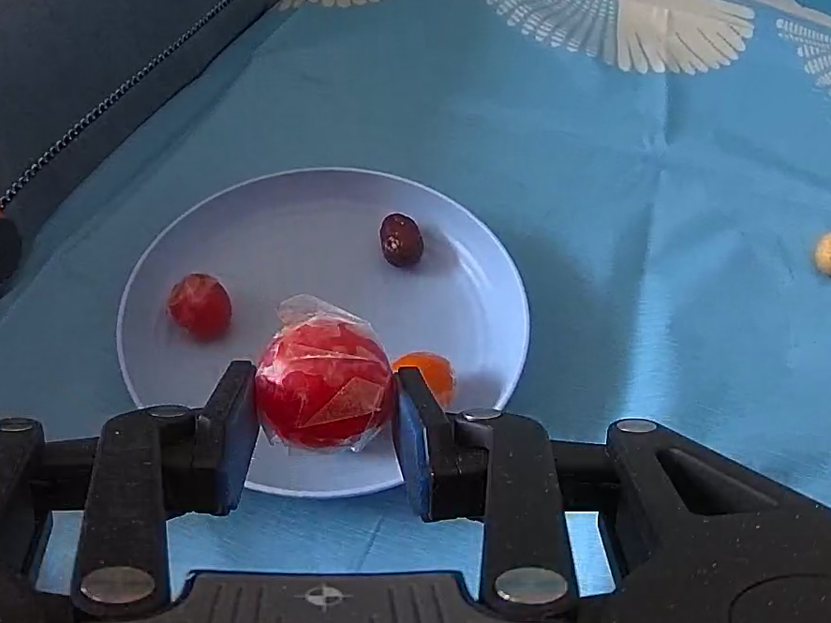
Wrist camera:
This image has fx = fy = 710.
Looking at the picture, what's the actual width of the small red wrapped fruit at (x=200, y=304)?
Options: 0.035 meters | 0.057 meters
0.035 meters
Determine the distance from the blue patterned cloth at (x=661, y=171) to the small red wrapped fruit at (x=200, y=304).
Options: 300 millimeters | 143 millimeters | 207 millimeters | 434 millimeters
300 millimeters
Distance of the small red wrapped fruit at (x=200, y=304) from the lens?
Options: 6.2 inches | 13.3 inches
13.3 inches
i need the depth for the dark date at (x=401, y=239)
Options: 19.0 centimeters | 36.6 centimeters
36.6 centimeters
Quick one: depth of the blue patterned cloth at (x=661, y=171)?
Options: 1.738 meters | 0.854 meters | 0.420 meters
0.420 meters
